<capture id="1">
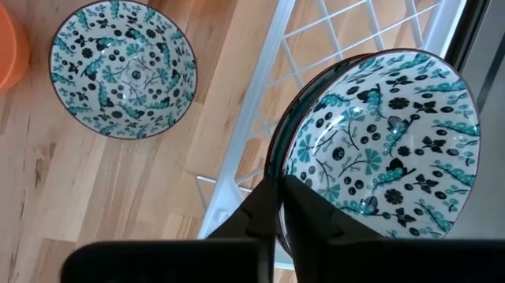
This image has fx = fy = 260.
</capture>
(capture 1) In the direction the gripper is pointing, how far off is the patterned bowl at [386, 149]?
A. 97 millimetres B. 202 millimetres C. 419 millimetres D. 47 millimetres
D
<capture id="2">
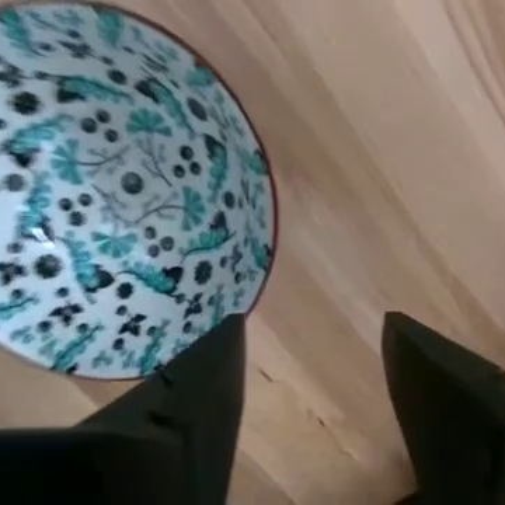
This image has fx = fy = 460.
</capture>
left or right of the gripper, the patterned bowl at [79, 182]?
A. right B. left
B
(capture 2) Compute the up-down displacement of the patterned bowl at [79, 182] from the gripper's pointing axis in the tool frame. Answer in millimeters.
20 millimetres up
